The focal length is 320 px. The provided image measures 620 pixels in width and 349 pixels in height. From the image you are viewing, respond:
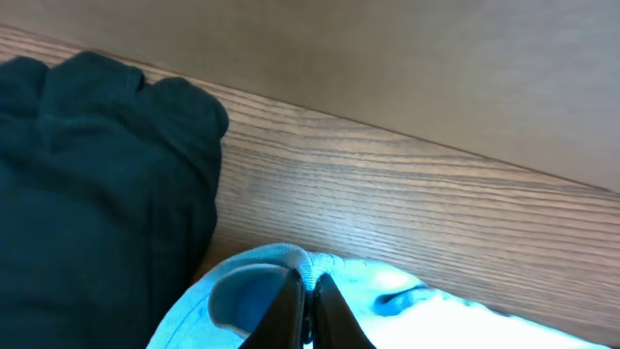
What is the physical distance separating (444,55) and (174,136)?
0.584ft

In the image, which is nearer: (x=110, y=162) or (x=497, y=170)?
(x=110, y=162)

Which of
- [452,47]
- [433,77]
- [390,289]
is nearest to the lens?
[452,47]

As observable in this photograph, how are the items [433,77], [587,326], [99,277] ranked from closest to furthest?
[433,77], [99,277], [587,326]

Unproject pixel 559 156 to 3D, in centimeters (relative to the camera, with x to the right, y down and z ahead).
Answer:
(18.8, -1.4, 23.6)

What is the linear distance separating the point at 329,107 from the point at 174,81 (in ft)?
0.389

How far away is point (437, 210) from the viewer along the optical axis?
10.28 inches

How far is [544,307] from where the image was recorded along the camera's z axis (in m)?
0.255

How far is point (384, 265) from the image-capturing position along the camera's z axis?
9.35 inches

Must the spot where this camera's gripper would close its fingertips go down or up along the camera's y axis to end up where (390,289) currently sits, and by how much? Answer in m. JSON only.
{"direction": "down", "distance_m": 0.051}

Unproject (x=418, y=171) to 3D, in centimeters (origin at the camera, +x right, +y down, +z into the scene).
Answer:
(9.1, -0.4, 26.6)

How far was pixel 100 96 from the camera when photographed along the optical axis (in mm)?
217

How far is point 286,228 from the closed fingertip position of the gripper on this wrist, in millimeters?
146

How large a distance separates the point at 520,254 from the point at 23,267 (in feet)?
1.175

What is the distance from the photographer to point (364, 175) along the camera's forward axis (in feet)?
0.849

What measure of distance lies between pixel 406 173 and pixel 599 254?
7.36 inches

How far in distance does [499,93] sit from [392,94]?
6.0 centimetres

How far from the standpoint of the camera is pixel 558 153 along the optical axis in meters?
0.231

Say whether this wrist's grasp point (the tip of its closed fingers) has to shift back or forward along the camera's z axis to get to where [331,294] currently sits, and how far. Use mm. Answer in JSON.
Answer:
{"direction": "back", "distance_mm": 19}

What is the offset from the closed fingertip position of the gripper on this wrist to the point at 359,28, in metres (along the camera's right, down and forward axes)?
(0.023, -0.101, 0.049)

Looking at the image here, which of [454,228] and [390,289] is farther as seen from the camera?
[454,228]

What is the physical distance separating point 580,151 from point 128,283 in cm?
31.9

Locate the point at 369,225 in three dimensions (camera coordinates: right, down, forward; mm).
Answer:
(46, 40, 250)

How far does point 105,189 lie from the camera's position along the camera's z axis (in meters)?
0.206

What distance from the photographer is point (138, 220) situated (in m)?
0.207

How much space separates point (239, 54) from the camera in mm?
194

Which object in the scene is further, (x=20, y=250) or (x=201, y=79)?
(x=201, y=79)
